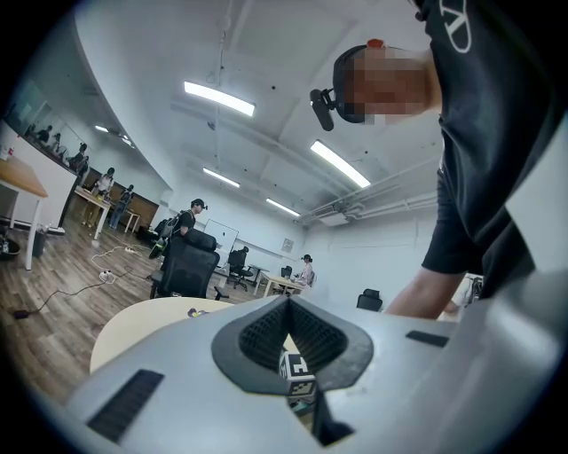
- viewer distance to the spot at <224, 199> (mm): 4926
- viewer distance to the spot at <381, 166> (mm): 2473
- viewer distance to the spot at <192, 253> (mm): 1163
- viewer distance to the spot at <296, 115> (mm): 2149
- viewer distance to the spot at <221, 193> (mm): 4896
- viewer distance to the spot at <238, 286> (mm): 3899
